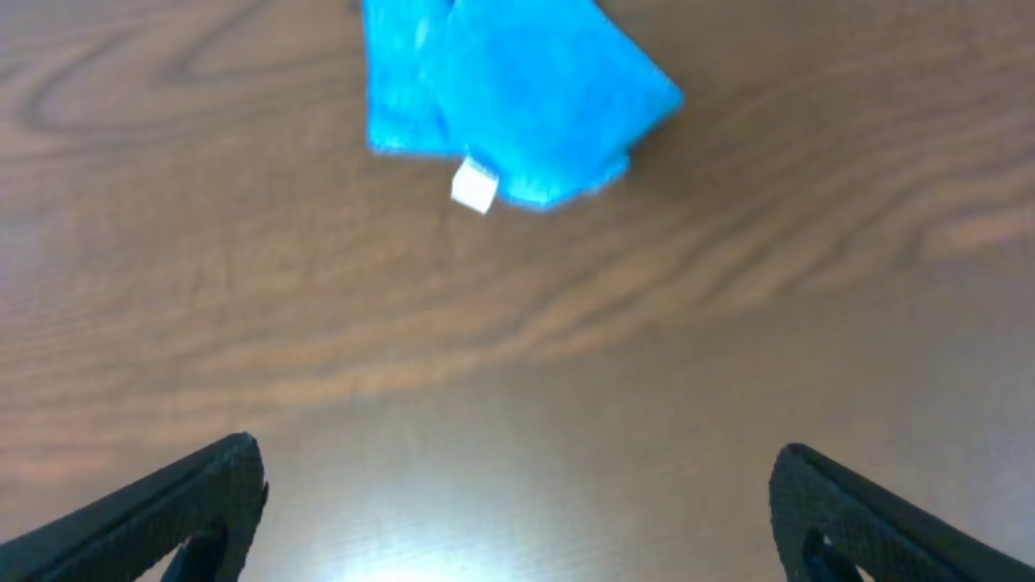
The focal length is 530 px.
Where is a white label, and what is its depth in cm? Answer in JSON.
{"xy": [476, 185], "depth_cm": 27.0}
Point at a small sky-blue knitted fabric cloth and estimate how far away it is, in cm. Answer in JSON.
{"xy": [515, 86], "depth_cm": 27.8}
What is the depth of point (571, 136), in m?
0.285
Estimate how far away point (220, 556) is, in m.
0.084
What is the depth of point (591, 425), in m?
0.290
